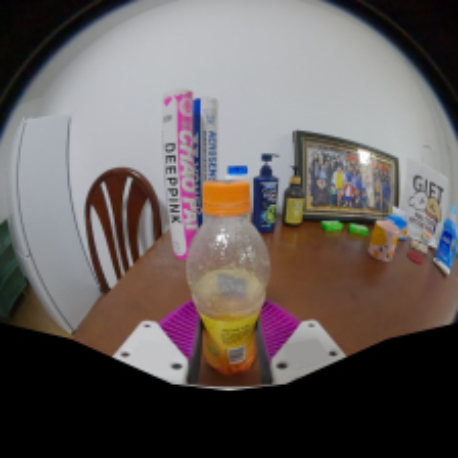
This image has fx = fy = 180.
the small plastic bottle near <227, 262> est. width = 5 cm
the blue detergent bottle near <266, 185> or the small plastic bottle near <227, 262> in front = the small plastic bottle
